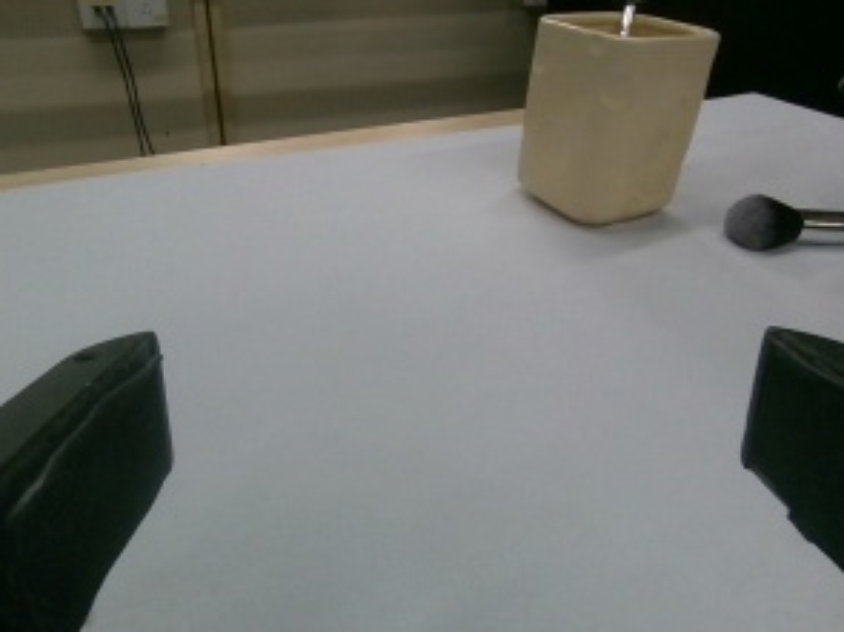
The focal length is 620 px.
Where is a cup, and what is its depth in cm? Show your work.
Position in the image: (616, 92)
Edge pixels: (596, 224), (627, 38)
Span in pixels = sqrt((627 - 596)^2 + (224 - 38)^2) = 189 px
Actual span: about 10.2 cm
Distance = focal length * actual span / span in pixels = 620 * 10.2 / 189 = 33.5 cm
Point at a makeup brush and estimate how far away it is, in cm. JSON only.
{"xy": [762, 221], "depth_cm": 35.3}
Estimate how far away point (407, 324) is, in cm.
28.6
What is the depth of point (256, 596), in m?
0.174
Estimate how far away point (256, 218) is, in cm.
37.0
